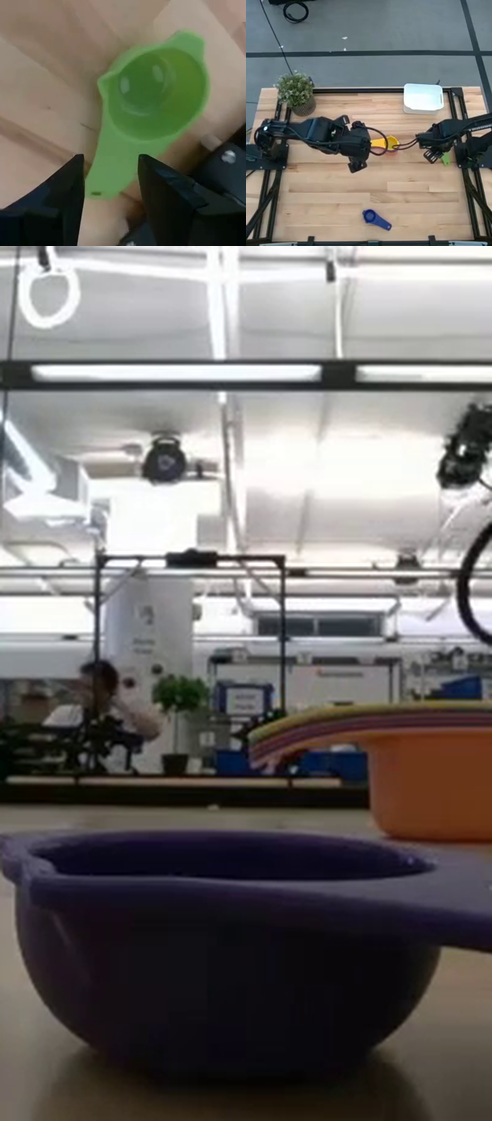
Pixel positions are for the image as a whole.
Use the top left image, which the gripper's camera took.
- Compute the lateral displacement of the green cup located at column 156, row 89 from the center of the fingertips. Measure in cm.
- right 3.2 cm
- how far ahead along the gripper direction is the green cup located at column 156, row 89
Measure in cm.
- ~5.1 cm
